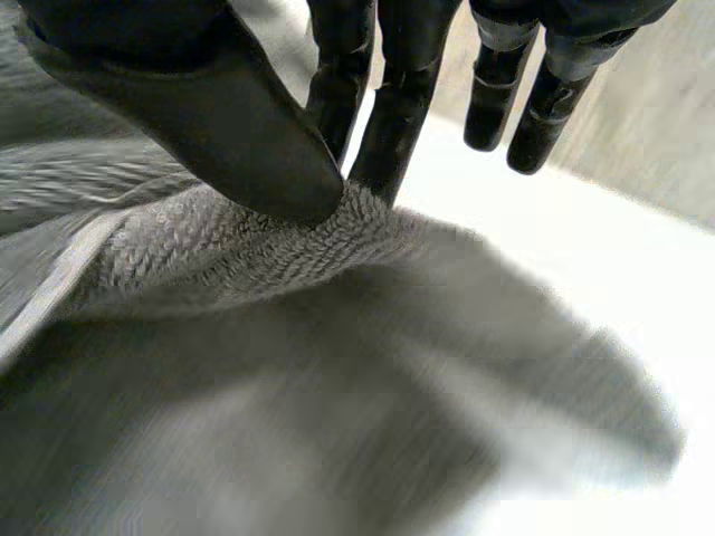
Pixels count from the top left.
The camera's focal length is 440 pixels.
(1) For this image, determine the depth of the surface at [642, 88]. Answer in a sentence.
Solution: The depth of the surface at [642, 88] is 22.0 in.
(2) Tell me the distance from the camera to the surface at [711, 235]. Answer in a sentence.
Solution: The range from the camera to the surface at [711, 235] is 20.8 in.
(3) How far is the surface at [606, 233] from where the picture was taken? Answer in a sentence.
Solution: Along the camera's viewing axis, the surface at [606, 233] is 17.6 in out.
(4) How far away from the viewer does the surface at [701, 238] sit? Answer in a sentence.
Solution: The depth at the surface at [701, 238] is 20.1 in.
(5) From the camera, how far is the surface at [714, 270]? Answer in a sentence.
Solution: The distance from the camera to the surface at [714, 270] is 16.9 in.
(6) what's the real distance the surface at [621, 103] to the surface at [606, 233]
Answer in a sentence.
Solution: The distance separating the surface at [621, 103] and the surface at [606, 233] is roughly 9.6 in.
(7) Find the depth of the surface at [668, 168]. Answer in a sentence.
Solution: From the look of it, the surface at [668, 168] is 22.1 in from the camera.
